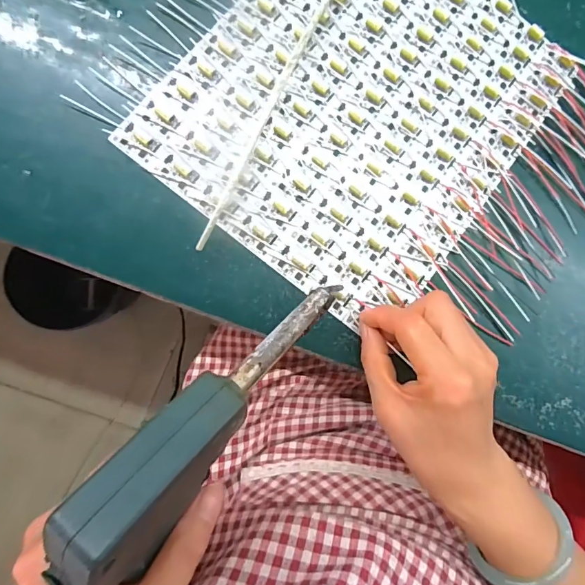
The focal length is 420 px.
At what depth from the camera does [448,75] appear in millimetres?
302

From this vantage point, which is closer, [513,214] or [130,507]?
[130,507]

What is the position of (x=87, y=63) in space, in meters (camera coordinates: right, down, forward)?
(-0.142, -0.161, 0.296)

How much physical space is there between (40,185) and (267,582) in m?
0.28

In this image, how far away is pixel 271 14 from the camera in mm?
297

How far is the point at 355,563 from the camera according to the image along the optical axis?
240 mm

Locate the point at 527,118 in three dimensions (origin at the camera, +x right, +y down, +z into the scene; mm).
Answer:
(190, -141, 304)

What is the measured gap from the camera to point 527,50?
304 mm

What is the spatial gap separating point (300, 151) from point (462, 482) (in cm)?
24.1

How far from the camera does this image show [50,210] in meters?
0.30

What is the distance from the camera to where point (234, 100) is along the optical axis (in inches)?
11.81

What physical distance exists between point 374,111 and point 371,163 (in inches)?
1.67

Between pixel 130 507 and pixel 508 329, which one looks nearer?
pixel 130 507

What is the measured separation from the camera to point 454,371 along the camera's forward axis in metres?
0.23

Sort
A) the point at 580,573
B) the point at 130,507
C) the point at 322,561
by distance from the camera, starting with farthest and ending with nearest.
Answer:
1. the point at 580,573
2. the point at 322,561
3. the point at 130,507

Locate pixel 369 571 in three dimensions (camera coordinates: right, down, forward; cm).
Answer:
(4.3, 14.8, 23.8)

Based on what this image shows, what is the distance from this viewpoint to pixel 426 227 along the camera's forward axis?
0.30 meters

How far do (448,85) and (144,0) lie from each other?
236 millimetres

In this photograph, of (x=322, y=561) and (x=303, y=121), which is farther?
(x=303, y=121)

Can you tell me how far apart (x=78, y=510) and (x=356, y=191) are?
0.23 meters

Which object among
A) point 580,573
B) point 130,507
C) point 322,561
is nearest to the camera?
point 130,507

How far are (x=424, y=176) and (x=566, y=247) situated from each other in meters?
0.13

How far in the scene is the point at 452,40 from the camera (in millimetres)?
301
